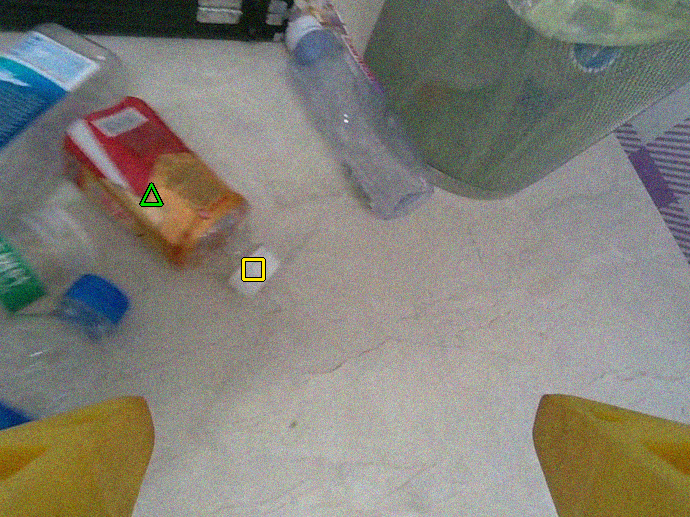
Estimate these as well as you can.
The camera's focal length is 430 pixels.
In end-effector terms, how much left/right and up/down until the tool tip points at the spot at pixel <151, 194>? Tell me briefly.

10cm left and 1cm up in the gripper frame.

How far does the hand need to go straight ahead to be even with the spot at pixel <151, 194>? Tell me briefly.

Around 15cm forward.

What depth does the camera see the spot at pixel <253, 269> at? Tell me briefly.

24cm, roughly.

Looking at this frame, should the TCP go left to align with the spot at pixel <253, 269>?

yes

